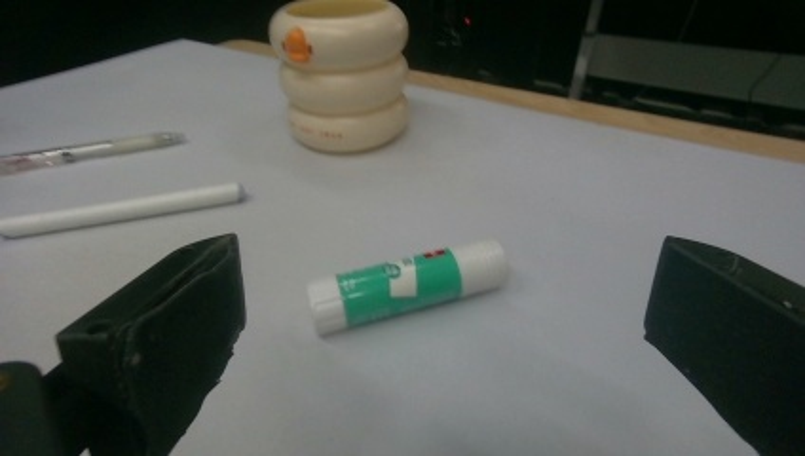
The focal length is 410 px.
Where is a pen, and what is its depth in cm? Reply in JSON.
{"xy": [52, 156], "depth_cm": 32.3}
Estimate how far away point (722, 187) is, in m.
0.284
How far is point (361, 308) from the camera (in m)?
0.185
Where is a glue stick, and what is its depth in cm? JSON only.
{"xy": [359, 297], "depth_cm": 18.4}
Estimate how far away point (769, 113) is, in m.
1.470
